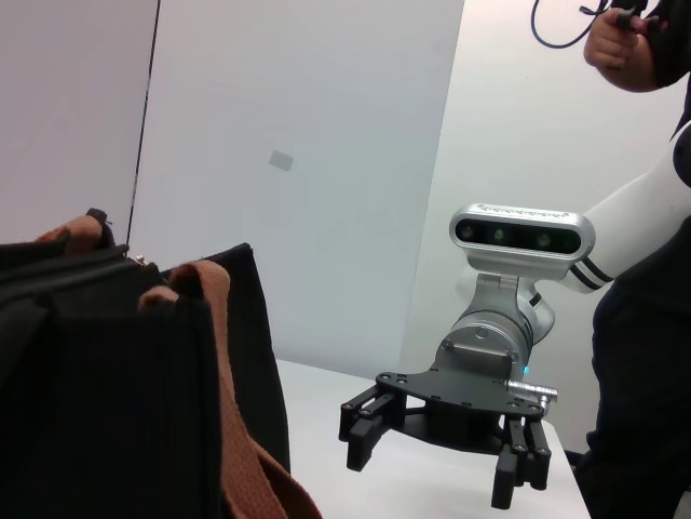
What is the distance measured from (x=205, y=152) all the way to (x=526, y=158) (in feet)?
4.550

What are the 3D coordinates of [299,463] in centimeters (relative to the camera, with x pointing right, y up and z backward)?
(-3.4, -17.4, -57.1)

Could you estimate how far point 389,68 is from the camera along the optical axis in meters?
0.849

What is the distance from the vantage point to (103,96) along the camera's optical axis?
31.37 inches

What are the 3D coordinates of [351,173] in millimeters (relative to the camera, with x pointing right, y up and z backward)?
(17, 118, -872)

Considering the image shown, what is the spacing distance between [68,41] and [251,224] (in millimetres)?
309

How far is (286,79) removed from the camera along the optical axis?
865mm

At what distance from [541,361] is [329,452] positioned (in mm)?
1751

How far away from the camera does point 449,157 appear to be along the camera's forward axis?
208.3cm

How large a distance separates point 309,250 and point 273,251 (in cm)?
4.9

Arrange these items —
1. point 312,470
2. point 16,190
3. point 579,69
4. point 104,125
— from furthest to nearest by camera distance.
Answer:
point 579,69
point 104,125
point 16,190
point 312,470

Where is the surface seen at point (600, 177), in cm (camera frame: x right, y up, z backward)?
(79.7, 25.7, -201.6)

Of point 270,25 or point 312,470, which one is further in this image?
point 270,25

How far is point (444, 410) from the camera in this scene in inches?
15.52

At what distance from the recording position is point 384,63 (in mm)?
849

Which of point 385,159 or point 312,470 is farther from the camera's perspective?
point 385,159

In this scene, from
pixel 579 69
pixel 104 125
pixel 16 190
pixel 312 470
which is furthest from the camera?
pixel 579 69

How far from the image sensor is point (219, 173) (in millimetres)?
891

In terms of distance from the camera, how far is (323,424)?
675 millimetres

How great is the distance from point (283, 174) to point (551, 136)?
1.378 metres

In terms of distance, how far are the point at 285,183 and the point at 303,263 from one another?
0.363ft

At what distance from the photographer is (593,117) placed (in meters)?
2.004

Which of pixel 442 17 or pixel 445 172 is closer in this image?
pixel 442 17
